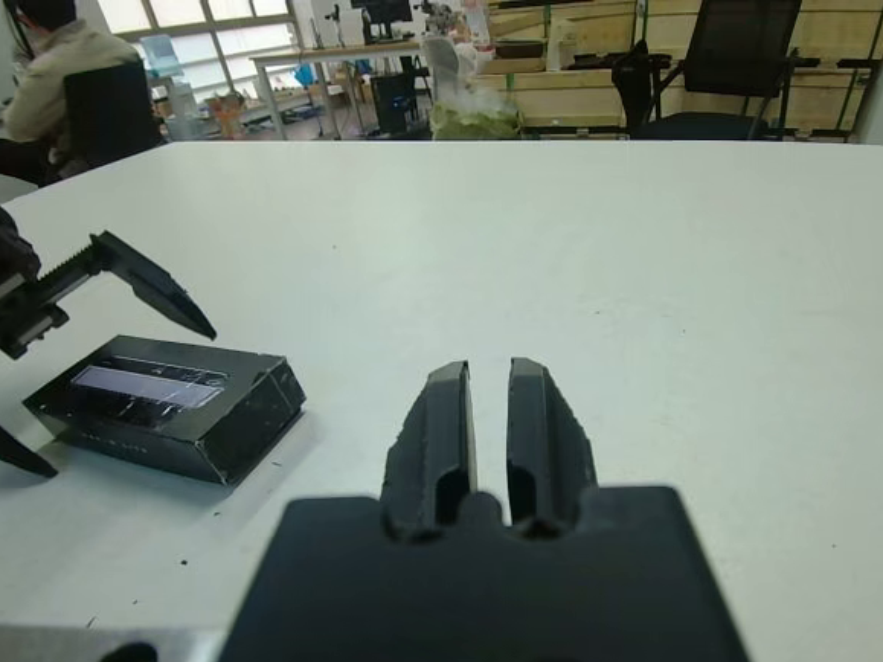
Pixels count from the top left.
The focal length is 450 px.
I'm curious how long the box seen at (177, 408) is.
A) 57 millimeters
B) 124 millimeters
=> B
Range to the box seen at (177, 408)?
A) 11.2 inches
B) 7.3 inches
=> B
